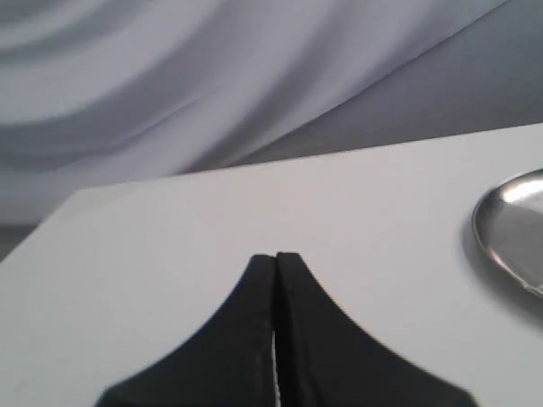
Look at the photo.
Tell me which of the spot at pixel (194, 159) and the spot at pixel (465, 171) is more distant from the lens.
spot at pixel (194, 159)
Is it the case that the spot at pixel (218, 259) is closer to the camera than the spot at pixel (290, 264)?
no
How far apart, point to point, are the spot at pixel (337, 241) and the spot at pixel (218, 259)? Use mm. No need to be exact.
135
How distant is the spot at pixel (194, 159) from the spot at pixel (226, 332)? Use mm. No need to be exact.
976
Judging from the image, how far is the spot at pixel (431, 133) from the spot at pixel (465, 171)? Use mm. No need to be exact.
470
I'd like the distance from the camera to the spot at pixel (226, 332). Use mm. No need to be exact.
77
